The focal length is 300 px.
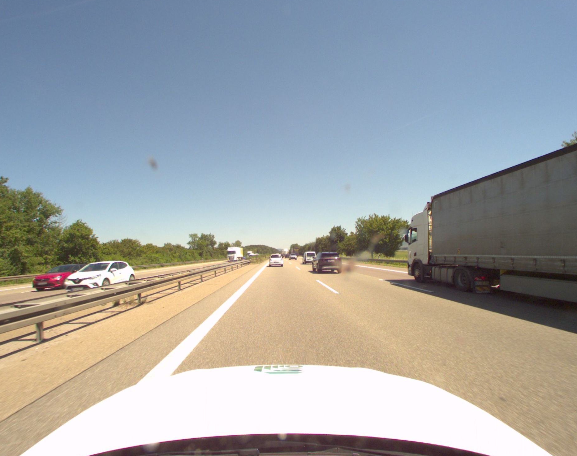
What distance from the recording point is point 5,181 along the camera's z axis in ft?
130

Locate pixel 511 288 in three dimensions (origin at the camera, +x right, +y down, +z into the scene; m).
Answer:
(7.42, 2.03, 10.28)

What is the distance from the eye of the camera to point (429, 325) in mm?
6231

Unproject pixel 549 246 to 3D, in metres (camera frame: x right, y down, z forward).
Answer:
(6.85, 0.51, 8.22)

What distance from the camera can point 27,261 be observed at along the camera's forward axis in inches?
1120

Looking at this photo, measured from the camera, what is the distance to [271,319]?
22.4 ft

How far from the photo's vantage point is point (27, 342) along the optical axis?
16.7 ft

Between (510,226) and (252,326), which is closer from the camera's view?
(252,326)

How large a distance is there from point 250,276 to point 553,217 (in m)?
16.4

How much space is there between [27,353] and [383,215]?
5503 centimetres

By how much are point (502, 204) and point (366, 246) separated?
1993 inches

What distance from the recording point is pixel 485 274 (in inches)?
419

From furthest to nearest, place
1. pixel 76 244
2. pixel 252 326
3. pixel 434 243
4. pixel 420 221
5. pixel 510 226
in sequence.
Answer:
pixel 76 244, pixel 420 221, pixel 434 243, pixel 510 226, pixel 252 326

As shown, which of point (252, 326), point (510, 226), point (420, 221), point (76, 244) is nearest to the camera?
point (252, 326)

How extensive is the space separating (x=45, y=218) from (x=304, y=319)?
194 ft

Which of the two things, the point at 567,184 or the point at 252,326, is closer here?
the point at 252,326

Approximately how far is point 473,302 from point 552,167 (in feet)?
13.3

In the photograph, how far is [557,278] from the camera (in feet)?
28.2

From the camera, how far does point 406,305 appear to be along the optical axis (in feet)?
28.1

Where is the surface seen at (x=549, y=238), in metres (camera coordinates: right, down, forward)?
(6.86, 0.29, 8.25)

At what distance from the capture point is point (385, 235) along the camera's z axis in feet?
169

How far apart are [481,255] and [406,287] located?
11.1 feet

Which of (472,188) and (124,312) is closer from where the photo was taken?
(124,312)
